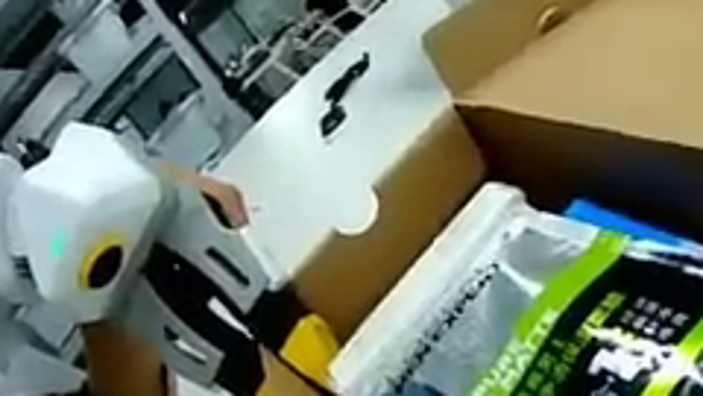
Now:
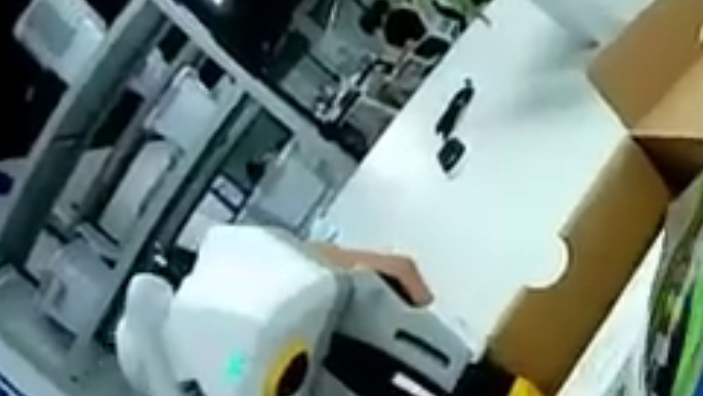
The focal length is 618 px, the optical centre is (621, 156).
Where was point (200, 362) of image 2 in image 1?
[32, 238]
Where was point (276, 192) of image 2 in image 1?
[173, 140]
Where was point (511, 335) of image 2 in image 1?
[314, 273]
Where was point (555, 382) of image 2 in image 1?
[349, 325]
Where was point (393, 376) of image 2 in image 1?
[209, 300]
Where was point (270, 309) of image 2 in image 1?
[95, 197]
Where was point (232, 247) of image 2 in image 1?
[79, 142]
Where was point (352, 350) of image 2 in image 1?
[170, 262]
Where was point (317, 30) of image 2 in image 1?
out of view
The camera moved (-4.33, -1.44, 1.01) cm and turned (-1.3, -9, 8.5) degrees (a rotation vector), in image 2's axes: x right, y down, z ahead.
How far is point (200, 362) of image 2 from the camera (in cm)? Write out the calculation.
Match in image 1: (32, 238)
Lens distortion: too large to triangulate
Estimated depth ≈ 17.3 cm
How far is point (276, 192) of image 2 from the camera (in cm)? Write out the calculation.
Match in image 1: (173, 140)
Lens distortion: too large to triangulate
Estimated depth ≈ 219.6 cm
